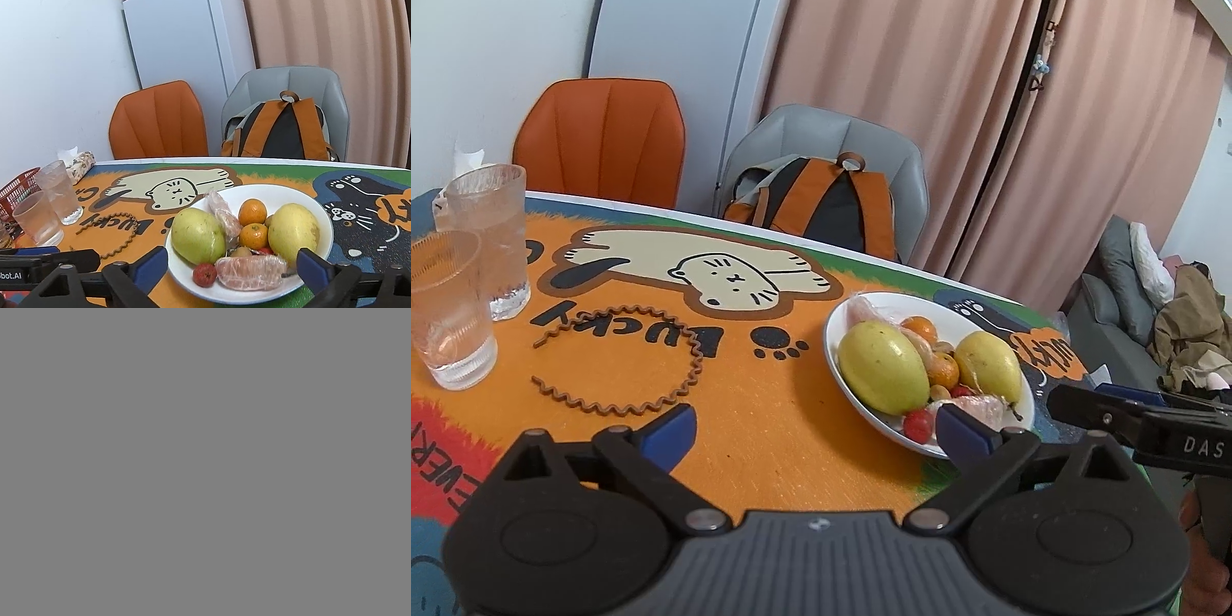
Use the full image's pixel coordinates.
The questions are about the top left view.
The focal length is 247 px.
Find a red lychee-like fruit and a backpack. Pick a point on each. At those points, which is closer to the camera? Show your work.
Red lychee-like fruit: at (204, 274), depth ≈ 25.5 cm
Backpack: at (283, 132), depth ≈ 73.4 cm
Depths: 25.5 < 73.4
Answer: red lychee-like fruit
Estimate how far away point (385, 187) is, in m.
0.38
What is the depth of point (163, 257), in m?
0.12
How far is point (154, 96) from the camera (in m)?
1.12
